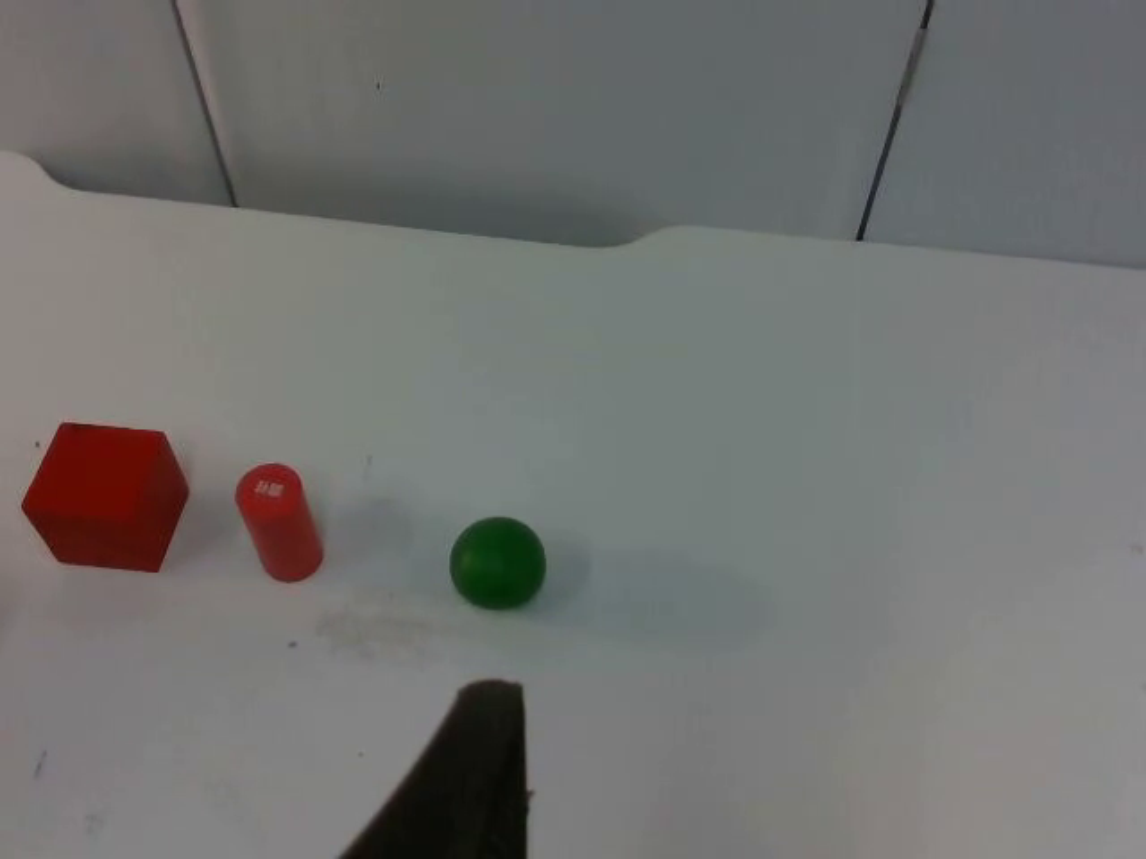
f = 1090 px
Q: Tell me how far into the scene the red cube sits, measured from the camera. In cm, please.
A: Close to 49.2 centimetres.
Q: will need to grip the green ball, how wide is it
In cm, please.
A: That'd be about 4.4 centimetres.
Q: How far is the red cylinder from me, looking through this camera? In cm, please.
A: Estimated at 48.3 centimetres.
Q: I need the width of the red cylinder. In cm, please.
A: Looks like 2.6 centimetres.
